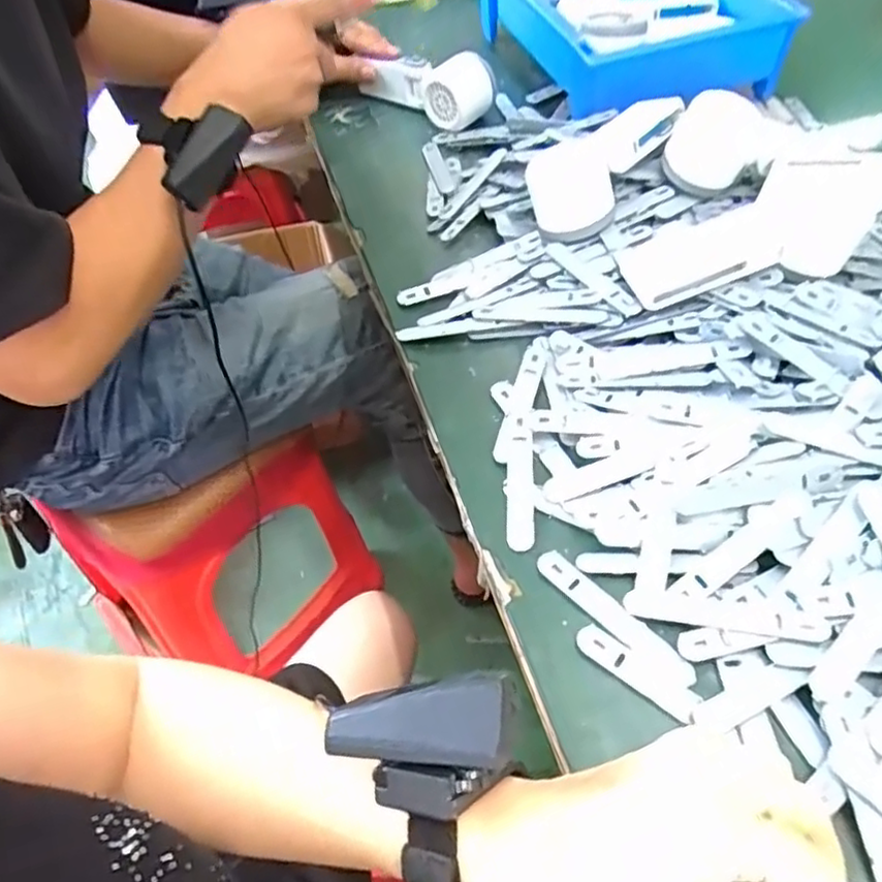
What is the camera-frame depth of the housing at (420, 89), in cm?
68.8
